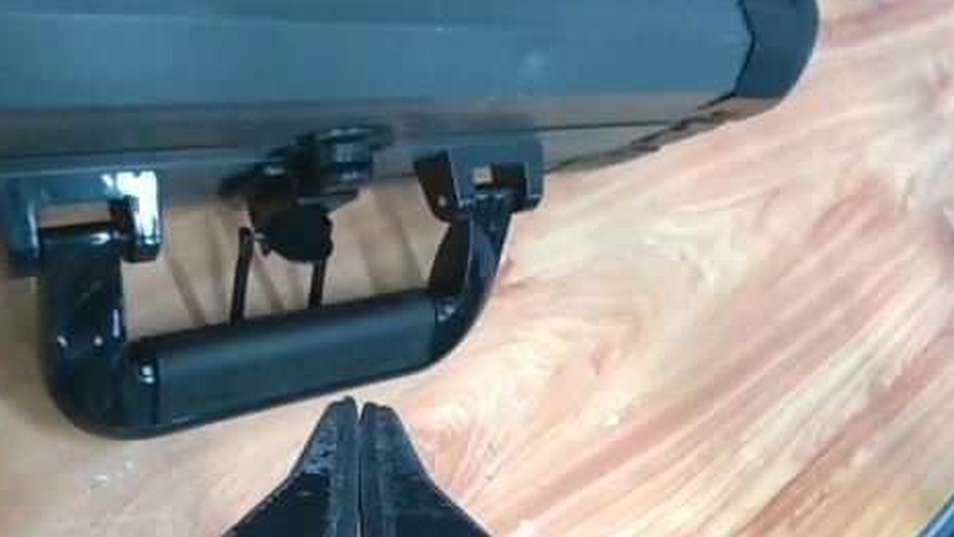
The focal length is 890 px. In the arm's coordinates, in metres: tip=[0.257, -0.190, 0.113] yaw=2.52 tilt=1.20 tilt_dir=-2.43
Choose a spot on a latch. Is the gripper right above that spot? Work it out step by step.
Latch: pixel (335, 156)
Spot straight below the gripper: (157, 463)
Offset right in the image ≈ 0.017 m
Offset up in the image ≈ 0.067 m
Image right, in the arm's axes = (cos(yaw), sin(yaw)) = (cos(2.52), sin(2.52)) = (-0.813, 0.582)
Image up, in the arm's axes = (-sin(yaw), cos(yaw)) = (-0.582, -0.813)
Move = offset right * image right + offset up * image up = 0.017 * (-0.813, 0.582) + 0.067 * (-0.582, -0.813) = (-0.053, -0.045) m
New position = tip + move = (0.257, -0.190) + (-0.053, -0.045) = (0.204, -0.235) m
Distance to move = sqrt((-0.053)^2 + (-0.045)^2) = 0.070 m
Lined up (within 0.02 m)? 0.070 >= 0.02, so no
